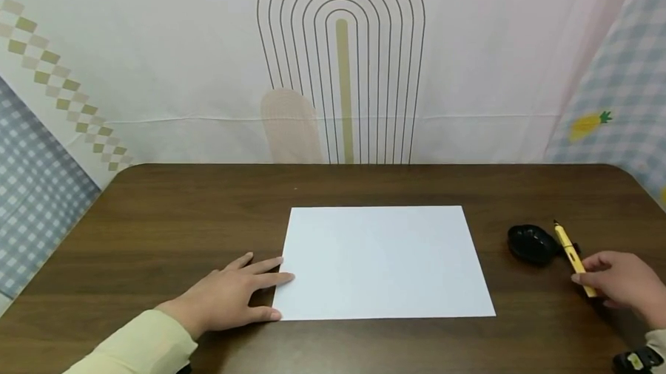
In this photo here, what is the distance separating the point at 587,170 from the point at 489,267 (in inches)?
13.74

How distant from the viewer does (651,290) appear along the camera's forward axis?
357 millimetres

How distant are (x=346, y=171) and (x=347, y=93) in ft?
0.595

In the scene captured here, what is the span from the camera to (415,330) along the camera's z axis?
463 mm

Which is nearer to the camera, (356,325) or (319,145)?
(356,325)

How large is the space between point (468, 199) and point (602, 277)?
0.244 metres

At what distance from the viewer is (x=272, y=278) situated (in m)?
0.502

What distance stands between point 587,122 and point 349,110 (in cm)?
44.1

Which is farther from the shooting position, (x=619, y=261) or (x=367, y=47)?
(x=367, y=47)

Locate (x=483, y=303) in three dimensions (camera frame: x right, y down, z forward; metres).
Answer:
(0.204, 0.174, 0.475)

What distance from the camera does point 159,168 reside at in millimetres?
749

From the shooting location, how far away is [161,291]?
540 millimetres

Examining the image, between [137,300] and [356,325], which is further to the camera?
[137,300]

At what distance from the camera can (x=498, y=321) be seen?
0.457 meters

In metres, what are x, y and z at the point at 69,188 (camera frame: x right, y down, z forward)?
(-0.469, 0.000, 0.685)

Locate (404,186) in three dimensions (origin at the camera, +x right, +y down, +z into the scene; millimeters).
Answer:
(136, -2, 660)

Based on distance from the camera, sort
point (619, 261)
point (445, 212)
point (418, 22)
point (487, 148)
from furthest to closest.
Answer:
point (487, 148) → point (445, 212) → point (418, 22) → point (619, 261)

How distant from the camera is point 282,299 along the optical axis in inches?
20.03

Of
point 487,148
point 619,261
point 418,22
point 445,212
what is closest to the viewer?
point 619,261

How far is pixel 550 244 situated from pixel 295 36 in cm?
52.5

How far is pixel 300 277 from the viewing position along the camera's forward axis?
0.530 meters

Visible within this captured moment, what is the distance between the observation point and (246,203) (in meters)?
0.652

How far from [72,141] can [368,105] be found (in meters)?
0.505
